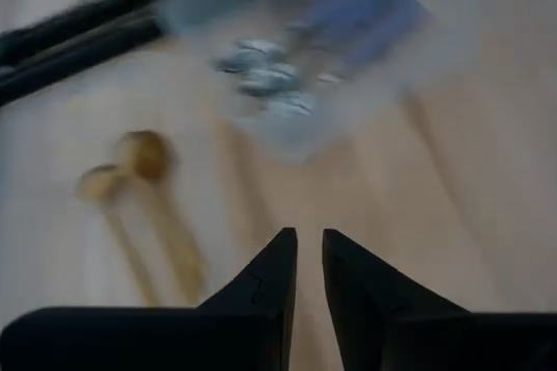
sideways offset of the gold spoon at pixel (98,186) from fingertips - left 6.4 inches
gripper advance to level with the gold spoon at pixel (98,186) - 6.3 inches
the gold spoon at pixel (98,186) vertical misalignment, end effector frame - down 1.4 inches
